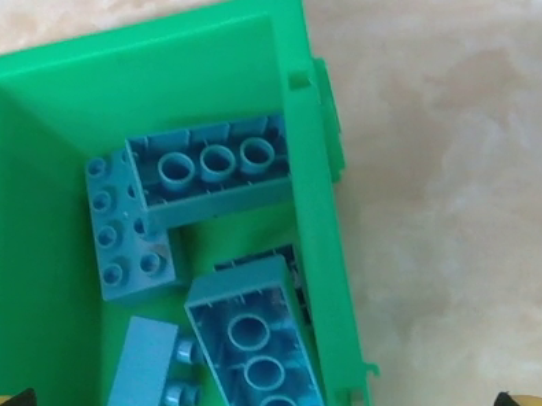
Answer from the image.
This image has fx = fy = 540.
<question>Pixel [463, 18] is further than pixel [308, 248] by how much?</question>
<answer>It's 0.099 m deeper.</answer>
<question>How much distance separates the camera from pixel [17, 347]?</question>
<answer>It's 0.171 m away.</answer>
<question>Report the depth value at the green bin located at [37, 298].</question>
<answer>0.187 m.</answer>
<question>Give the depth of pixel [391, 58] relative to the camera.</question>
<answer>0.241 m, roughly.</answer>
